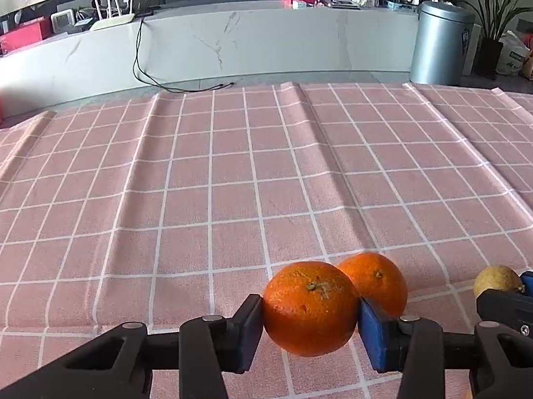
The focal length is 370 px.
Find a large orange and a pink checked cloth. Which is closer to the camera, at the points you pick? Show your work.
Large orange: at (311, 301), depth ≈ 13.6 cm
Pink checked cloth: at (66, 226), depth ≈ 25.1 cm
Comparison: 13.6 < 25.1
Closer: large orange
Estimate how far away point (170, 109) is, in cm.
40.3
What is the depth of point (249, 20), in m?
1.369
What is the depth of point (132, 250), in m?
0.240
